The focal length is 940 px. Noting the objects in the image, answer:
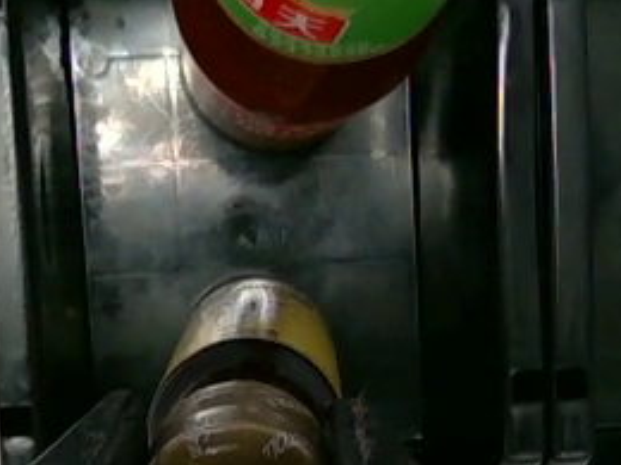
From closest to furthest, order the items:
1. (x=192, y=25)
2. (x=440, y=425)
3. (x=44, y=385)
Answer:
(x=192, y=25) → (x=44, y=385) → (x=440, y=425)

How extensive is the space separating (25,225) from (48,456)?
0.10 meters

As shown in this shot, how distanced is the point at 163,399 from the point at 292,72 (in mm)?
58

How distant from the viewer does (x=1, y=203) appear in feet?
0.64

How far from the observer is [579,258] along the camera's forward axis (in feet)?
0.68

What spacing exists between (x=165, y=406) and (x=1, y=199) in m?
0.07

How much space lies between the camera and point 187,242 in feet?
0.90

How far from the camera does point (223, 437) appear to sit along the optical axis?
126 mm

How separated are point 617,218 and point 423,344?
0.232ft

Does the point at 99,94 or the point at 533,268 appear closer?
the point at 533,268

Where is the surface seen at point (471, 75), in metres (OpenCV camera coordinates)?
(0.037, -0.036, 0.223)

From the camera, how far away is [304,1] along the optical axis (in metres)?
0.13

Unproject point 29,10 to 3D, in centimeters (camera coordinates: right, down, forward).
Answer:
(-6.3, -4.9, 21.2)

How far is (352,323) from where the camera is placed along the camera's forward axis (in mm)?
280

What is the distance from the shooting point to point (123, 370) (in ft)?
0.89

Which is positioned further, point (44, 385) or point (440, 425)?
point (440, 425)

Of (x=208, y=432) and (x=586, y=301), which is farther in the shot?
(x=586, y=301)

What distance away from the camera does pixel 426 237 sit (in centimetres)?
27.6

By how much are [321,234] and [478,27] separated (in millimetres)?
86

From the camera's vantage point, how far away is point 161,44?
0.896 ft

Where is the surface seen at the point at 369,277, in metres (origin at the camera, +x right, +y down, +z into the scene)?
(0.017, 0.014, 0.281)

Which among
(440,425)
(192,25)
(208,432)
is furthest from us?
(440,425)
